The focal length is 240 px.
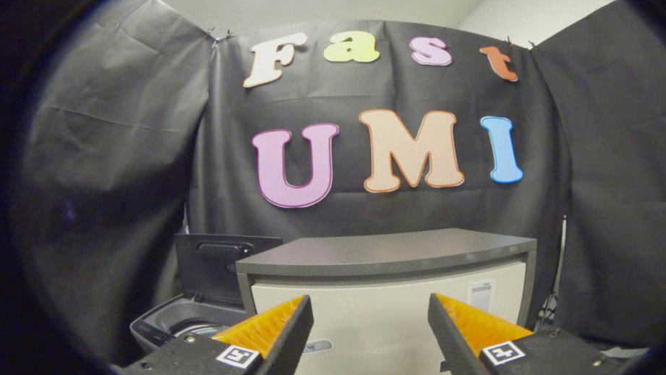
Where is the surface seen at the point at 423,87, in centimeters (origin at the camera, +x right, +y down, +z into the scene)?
(31.1, -42.5, 75.1)

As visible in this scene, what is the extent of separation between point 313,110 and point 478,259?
0.732 metres

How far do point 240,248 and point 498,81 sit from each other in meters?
1.170

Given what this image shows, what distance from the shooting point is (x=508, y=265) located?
0.210 m

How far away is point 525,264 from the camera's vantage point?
0.673ft

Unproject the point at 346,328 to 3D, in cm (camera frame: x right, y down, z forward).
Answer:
(0.8, 18.0, 22.4)

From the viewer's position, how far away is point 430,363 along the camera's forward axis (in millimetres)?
199

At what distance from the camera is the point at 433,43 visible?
2.648ft

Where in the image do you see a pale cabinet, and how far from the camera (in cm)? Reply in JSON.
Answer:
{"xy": [385, 350], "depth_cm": 21.2}

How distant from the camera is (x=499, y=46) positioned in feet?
2.598

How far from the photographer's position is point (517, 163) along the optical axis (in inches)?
26.54

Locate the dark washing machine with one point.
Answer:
[156,328]

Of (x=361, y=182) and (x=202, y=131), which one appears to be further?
(x=202, y=131)

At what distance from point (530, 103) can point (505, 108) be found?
18.0 centimetres

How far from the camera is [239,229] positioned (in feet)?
2.571

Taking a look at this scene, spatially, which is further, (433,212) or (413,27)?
(413,27)

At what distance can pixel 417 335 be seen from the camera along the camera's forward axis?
21.0 cm

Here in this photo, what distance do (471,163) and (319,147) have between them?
20.03 inches
